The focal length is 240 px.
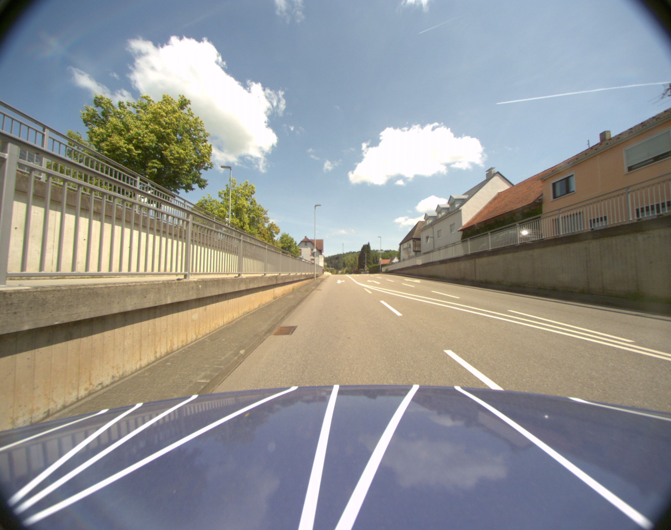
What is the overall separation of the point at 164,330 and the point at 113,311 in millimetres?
1073

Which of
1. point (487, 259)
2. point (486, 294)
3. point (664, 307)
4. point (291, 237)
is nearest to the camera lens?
point (664, 307)

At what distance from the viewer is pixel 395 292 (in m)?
14.4

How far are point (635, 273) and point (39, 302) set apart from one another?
14141 millimetres

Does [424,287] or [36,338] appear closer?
[36,338]

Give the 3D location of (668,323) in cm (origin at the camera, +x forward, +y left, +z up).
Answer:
(597, -841, -142)

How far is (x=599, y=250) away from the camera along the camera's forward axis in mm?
8884

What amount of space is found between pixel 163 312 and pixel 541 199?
25702 millimetres

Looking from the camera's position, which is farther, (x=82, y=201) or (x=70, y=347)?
(x=82, y=201)

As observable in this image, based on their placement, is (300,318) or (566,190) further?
(566,190)

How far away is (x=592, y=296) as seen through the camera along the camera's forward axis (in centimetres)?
911

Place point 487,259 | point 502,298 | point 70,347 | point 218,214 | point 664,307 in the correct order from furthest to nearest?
point 218,214 → point 487,259 → point 502,298 → point 664,307 → point 70,347

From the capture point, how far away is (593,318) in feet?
21.6

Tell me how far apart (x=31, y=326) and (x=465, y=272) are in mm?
20487

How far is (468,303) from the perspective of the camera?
31.4 ft

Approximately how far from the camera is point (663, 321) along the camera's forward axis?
621cm

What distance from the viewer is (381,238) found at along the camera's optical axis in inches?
2094

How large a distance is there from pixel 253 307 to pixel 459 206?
3231 centimetres

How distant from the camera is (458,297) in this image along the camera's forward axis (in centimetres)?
1148

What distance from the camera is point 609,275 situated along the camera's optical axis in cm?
854

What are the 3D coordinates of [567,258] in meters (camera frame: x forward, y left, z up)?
(10.08, -9.88, 0.38)

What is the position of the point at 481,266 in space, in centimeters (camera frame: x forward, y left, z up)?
(1617, -993, 8)

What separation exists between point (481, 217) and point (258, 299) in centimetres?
2911
